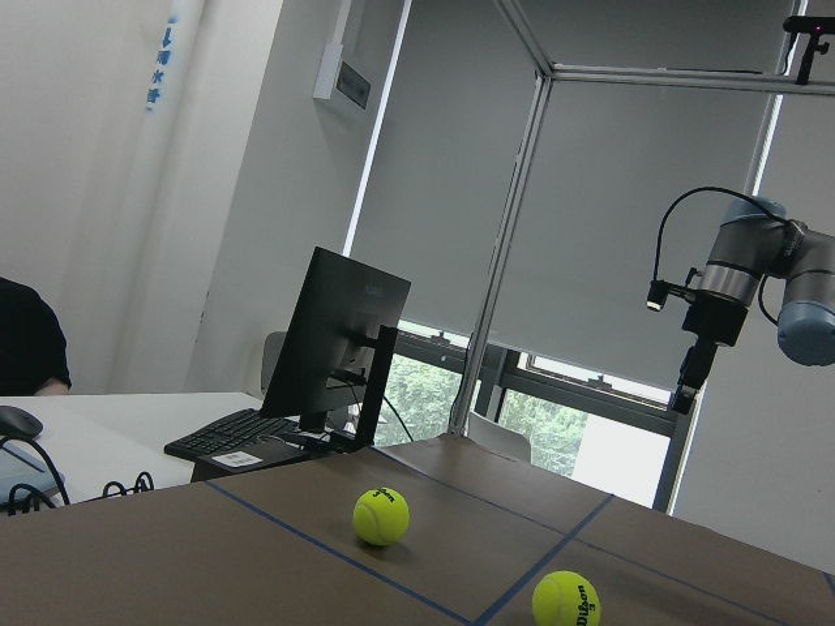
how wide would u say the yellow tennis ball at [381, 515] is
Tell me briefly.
Just about 65 mm.
